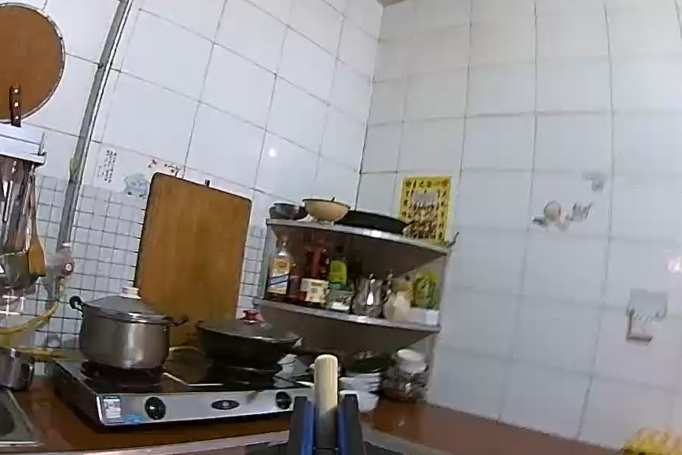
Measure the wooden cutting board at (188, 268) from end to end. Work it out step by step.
Physical size ≈ 48.1 cm
Opposite edges: (180, 319), (203, 185)
Size in pixels = √((203 - 180)² + (319 - 185)²) = 136 px
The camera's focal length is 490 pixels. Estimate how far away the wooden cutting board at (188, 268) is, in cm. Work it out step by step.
Distance = focal length · physical size / size in pixels = 490 · 48.1 / 136 = 173.3 cm
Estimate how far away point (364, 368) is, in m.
2.05
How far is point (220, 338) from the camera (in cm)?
138.9
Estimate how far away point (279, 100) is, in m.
1.90
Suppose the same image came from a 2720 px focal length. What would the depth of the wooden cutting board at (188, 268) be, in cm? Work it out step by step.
Distance = focal length · physical size / size in pixels = 2720 · 48.1 / 136 = 962.0 cm
